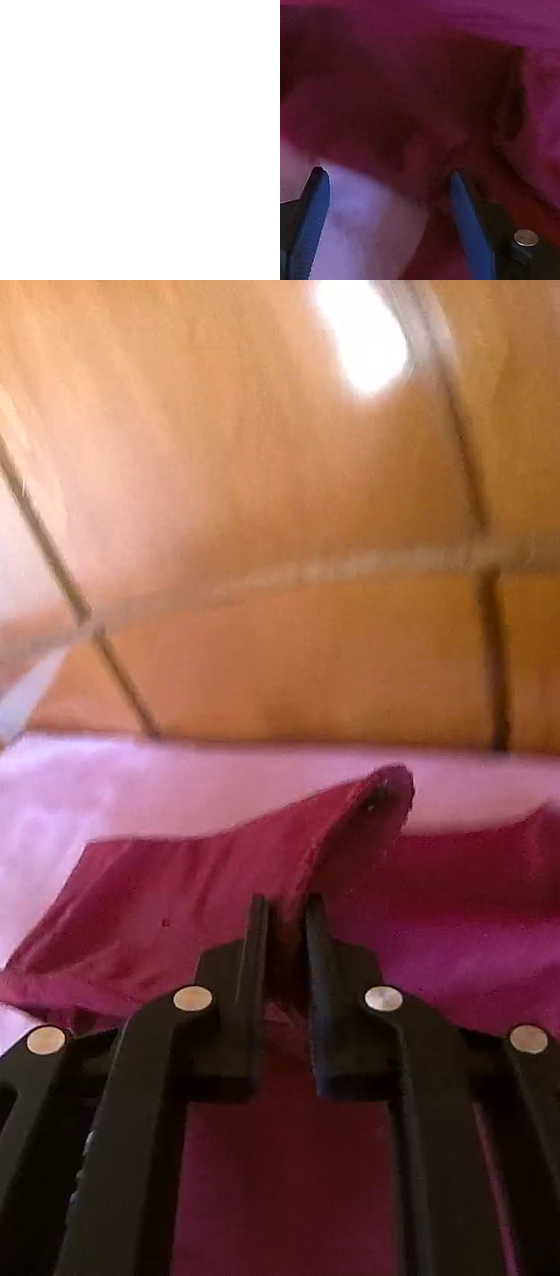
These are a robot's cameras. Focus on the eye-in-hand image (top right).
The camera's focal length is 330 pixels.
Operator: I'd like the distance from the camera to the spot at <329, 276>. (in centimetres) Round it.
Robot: It's roughly 10 cm from the lens.
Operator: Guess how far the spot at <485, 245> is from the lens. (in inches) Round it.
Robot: Depth: 3 in.
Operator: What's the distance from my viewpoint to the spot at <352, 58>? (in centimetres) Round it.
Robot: Depth: 15 cm.
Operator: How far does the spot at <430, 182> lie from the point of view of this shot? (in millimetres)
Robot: It's roughly 139 mm from the lens.
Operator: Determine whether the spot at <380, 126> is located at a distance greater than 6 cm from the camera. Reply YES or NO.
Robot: YES.
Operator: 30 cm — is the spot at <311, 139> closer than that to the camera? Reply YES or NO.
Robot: YES.
